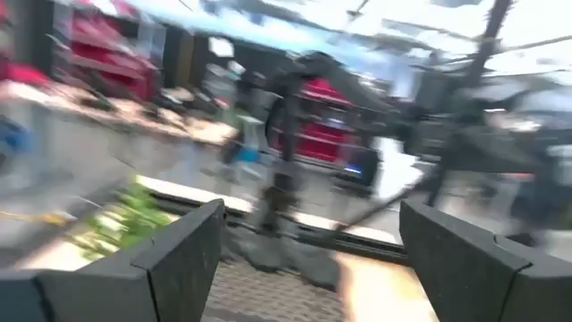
how far apart the spot at (47, 122) and the spot at (355, 205)
Give it in meters. 3.26 m
Give me the range from the camera to the spot at (350, 233). Give it in meters. 0.78 m
Any idea how far the spot at (38, 139) is from the spot at (294, 48), in meters? 3.24 m
Which is closer to where the photo was taken from, the spot at (38, 139) or the spot at (99, 135)? the spot at (38, 139)
